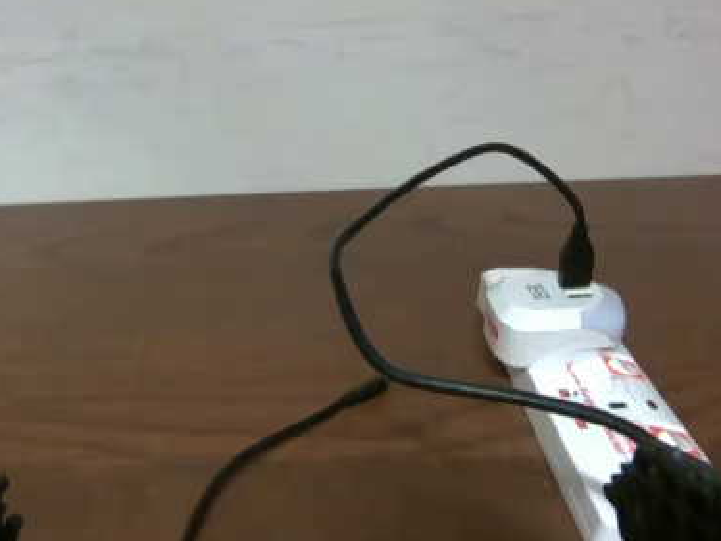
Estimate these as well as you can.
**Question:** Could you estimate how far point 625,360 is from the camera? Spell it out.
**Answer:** Fourteen inches.

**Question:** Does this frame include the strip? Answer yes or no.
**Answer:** Yes.

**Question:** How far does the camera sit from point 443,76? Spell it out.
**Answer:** Twenty-three inches.

